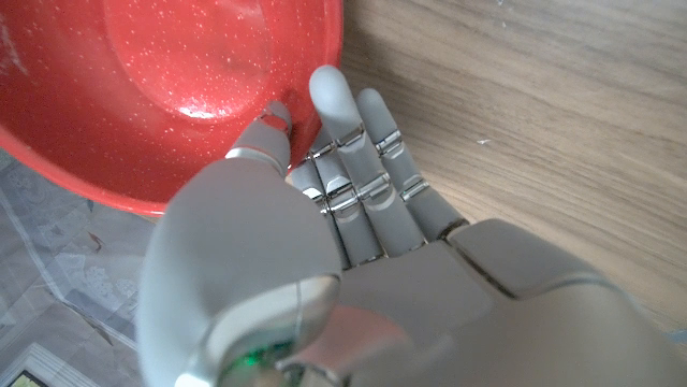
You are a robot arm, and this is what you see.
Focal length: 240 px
Where in the image do you see the bowl, and how far from the camera (in inches)?
Answer:
(161,87), 6.4 inches
